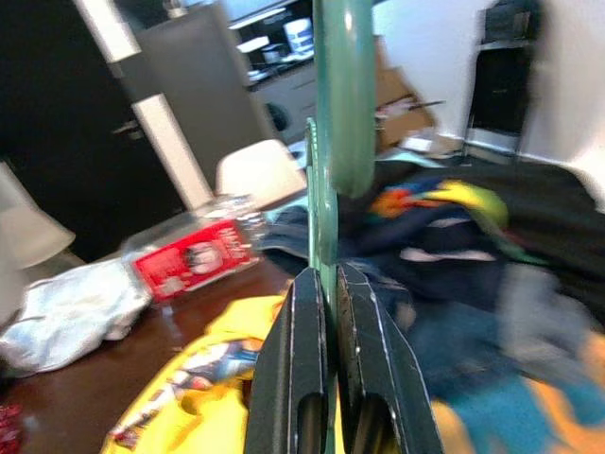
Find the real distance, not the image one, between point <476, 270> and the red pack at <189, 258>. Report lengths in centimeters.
Approx. 44.8 cm.

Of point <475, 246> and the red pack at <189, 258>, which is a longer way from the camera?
The red pack at <189, 258>.

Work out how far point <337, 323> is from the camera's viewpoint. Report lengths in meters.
Approx. 0.089 m.

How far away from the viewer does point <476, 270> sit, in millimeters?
Approx. 312 mm.

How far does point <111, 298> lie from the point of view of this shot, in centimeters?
Approx. 66.9 cm.

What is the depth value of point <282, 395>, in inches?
Approx. 2.6 in.

